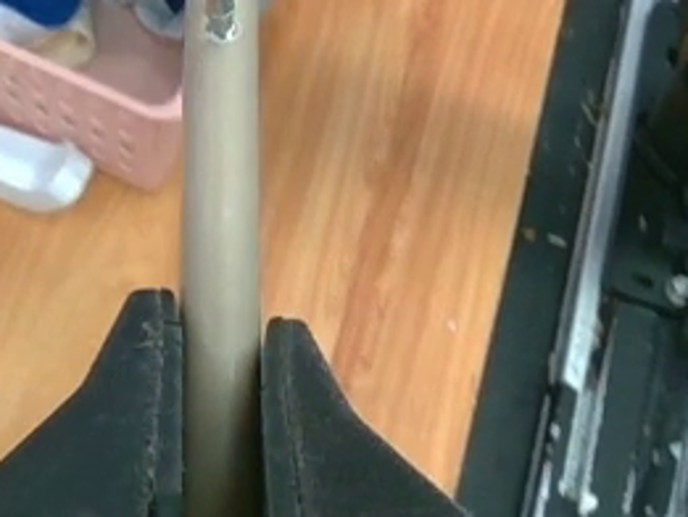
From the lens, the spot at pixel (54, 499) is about 8 cm away.
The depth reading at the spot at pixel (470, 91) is 62 cm.
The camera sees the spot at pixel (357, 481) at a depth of 9 cm.
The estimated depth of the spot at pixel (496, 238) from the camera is 58 cm.
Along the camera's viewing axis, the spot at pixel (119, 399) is 11 cm out.
